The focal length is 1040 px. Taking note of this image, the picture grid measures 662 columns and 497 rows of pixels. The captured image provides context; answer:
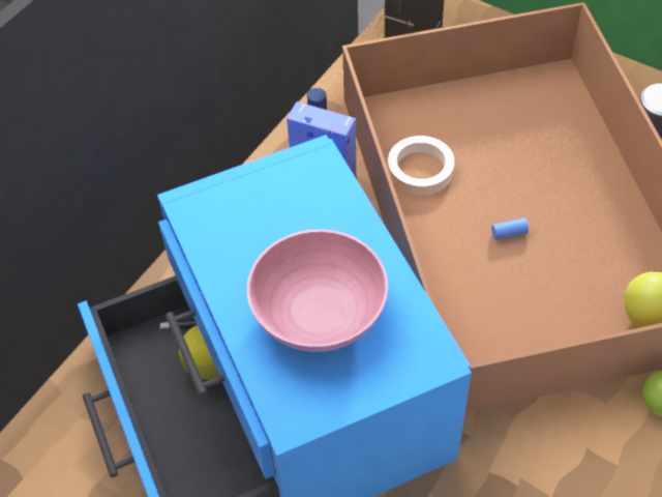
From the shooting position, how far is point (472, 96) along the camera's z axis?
5.630 feet

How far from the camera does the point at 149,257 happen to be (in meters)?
1.789

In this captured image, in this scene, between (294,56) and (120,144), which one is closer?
(120,144)

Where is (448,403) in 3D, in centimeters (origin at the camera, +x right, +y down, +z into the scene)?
(13.5, 17.8, 119.5)

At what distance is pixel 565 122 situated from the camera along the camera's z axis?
1676 millimetres

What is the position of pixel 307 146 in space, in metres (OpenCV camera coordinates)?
(-0.031, -0.134, 1.364)

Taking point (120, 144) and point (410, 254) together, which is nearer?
point (410, 254)

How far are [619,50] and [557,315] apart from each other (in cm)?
81.5

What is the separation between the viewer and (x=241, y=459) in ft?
4.358

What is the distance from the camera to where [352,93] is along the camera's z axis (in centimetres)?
162.6

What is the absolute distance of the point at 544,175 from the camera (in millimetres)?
1612

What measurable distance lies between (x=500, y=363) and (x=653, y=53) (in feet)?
3.247

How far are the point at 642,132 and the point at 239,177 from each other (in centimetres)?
61.9

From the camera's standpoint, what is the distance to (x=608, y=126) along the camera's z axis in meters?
1.659

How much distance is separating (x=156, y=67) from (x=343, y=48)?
29.3 cm

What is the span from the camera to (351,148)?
148.7 centimetres

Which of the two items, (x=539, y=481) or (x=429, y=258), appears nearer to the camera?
(x=539, y=481)
